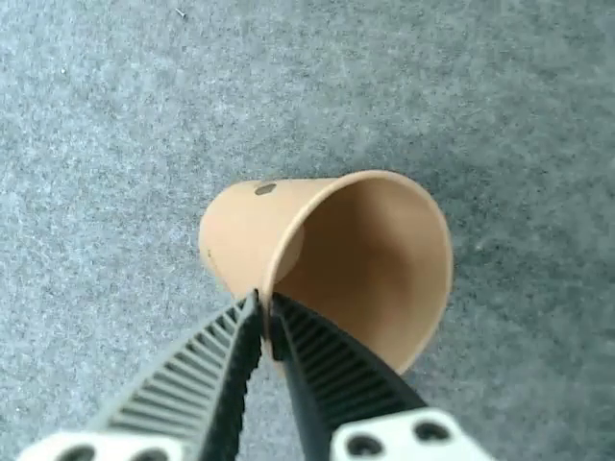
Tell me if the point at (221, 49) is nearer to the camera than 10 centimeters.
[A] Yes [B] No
B
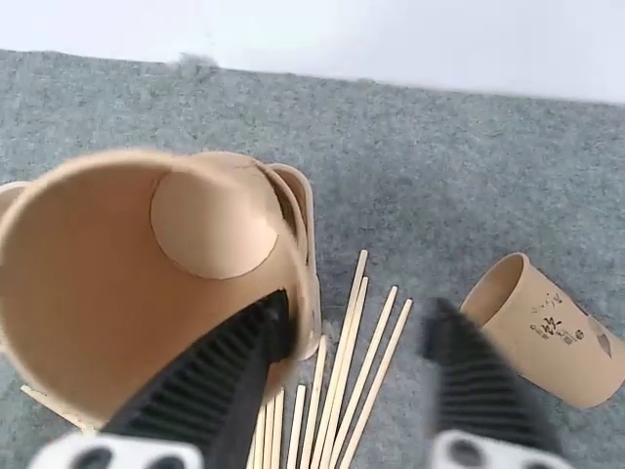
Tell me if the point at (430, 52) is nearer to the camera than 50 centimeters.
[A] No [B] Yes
B
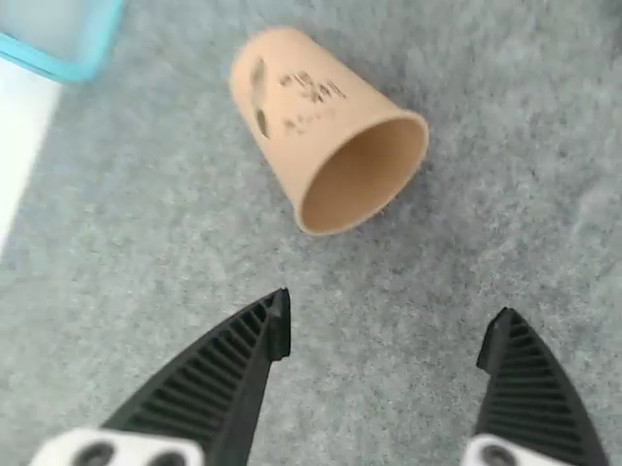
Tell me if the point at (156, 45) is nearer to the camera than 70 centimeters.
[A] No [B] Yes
B
